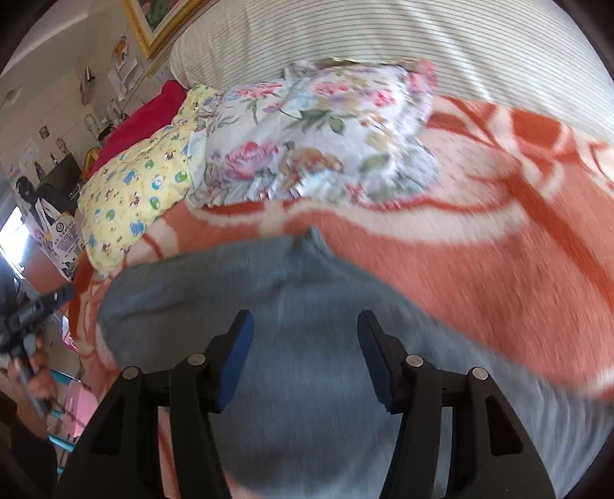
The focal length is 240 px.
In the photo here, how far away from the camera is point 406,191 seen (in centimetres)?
26.2

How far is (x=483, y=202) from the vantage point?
0.218 m

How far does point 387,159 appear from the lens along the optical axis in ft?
0.904

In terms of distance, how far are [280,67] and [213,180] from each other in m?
0.277

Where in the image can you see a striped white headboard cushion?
[383,34]

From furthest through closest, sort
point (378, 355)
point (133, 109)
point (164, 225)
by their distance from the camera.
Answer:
point (133, 109) > point (164, 225) > point (378, 355)

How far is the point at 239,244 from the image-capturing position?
259 mm

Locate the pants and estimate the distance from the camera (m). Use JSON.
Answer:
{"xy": [299, 318], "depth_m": 0.197}

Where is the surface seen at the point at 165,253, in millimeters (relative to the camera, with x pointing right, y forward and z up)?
(-260, 385, 1)

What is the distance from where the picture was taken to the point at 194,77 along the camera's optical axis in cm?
45.6

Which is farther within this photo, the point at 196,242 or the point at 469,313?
the point at 196,242

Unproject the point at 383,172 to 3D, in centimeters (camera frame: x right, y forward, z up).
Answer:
(10.1, 28.3, 10.6)

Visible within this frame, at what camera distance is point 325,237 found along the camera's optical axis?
26.3cm

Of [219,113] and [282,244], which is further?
[219,113]

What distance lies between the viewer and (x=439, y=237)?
0.217 m

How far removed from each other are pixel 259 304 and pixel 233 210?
0.207m

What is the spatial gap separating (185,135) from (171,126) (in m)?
0.154

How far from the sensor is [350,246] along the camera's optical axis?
0.244 metres

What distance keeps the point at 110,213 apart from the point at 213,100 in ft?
1.142
